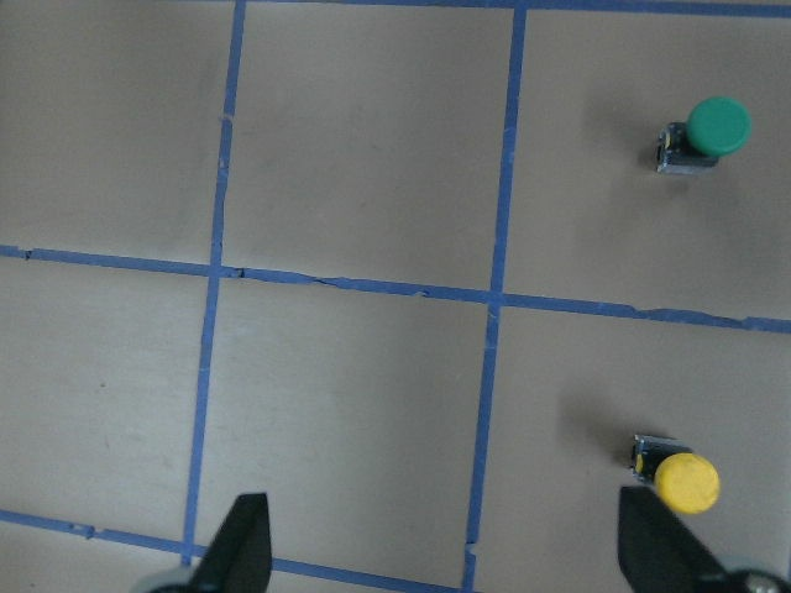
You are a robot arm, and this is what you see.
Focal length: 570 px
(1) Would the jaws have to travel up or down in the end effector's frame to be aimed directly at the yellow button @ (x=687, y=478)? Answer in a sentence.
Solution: To aim directly at the yellow button @ (x=687, y=478), the end effector must shift, in its own frame, down.
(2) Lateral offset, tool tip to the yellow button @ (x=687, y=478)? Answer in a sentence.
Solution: The side-to-side move that centers the gripper on the yellow button @ (x=687, y=478) is 174 millimeters to the right.
